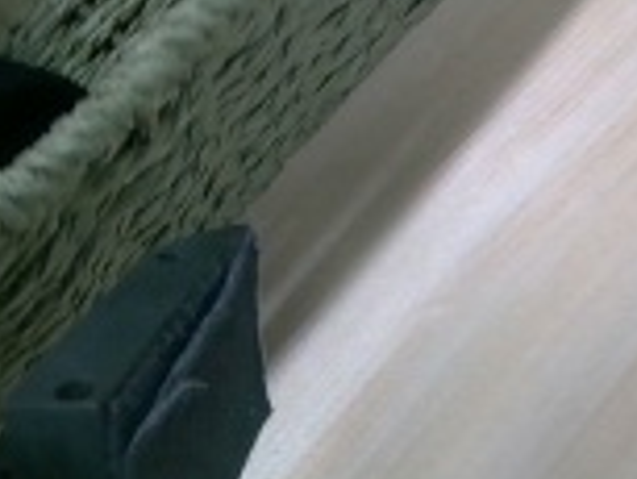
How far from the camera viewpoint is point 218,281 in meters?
0.09

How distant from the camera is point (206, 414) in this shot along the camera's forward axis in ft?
0.28

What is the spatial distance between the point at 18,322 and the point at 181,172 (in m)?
0.03

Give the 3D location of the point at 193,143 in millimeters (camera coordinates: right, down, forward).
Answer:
(-18, -14, 140)

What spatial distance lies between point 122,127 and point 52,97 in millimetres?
62

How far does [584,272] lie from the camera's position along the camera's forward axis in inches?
7.28

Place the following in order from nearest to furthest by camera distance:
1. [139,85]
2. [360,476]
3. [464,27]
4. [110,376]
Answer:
[110,376] < [139,85] < [360,476] < [464,27]

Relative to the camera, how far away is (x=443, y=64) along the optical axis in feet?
0.64

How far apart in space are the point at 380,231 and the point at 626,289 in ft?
0.17

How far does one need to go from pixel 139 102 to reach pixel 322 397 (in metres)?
0.08

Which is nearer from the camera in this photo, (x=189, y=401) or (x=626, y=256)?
(x=189, y=401)

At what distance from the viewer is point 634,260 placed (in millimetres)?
186

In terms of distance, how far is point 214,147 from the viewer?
5.79 inches

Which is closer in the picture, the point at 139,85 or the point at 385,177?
the point at 139,85

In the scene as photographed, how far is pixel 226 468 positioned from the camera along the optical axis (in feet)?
0.30

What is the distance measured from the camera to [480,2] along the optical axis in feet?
0.65

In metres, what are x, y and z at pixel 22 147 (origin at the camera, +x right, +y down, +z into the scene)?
(-0.052, -0.017, 0.172)

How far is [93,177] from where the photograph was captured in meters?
0.12

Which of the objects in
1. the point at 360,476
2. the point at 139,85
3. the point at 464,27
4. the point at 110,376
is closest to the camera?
the point at 110,376

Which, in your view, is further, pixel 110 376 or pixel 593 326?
pixel 593 326

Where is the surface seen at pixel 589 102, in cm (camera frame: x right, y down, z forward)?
(6.0, -3.1, 19.4)

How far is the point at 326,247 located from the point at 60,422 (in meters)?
0.12

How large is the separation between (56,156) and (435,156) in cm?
9.5
